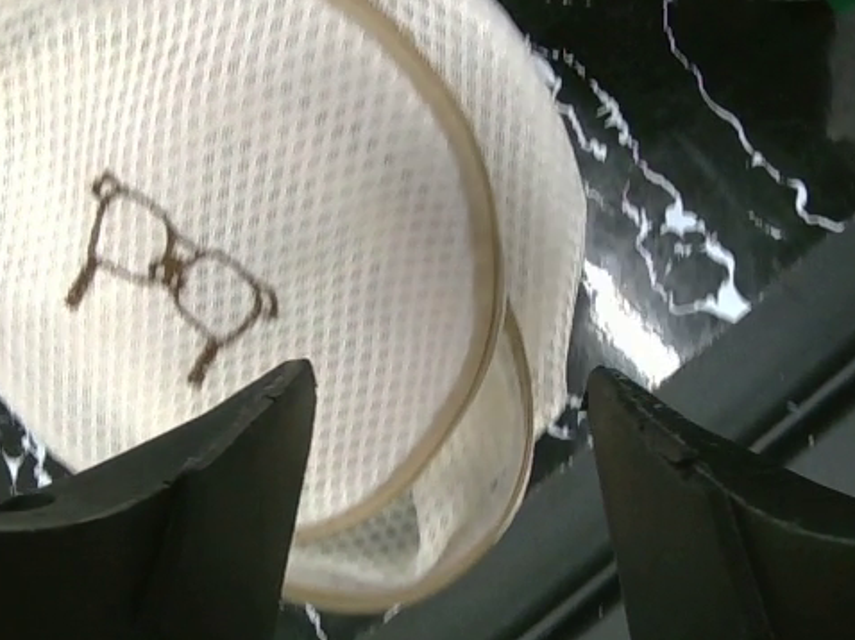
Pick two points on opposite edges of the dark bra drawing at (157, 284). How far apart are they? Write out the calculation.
Actual span ≈ 4.5 cm
Opposite edges: (89, 239), (239, 337)
Span in pixels = sqrt((239 - 89)^2 + (337 - 239)^2) = 179 px
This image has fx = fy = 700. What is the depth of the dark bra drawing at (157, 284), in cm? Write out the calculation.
Distance from the camera = focal length * actual span / span in pixels = 700 * 4.5 / 179 = 17.6 cm
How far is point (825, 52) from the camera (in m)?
0.202
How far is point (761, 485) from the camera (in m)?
0.086
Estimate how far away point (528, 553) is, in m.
0.219
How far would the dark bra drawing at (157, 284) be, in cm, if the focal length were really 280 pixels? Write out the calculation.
Distance from the camera = focal length * actual span / span in pixels = 280 * 4.5 / 179 = 7.0 cm
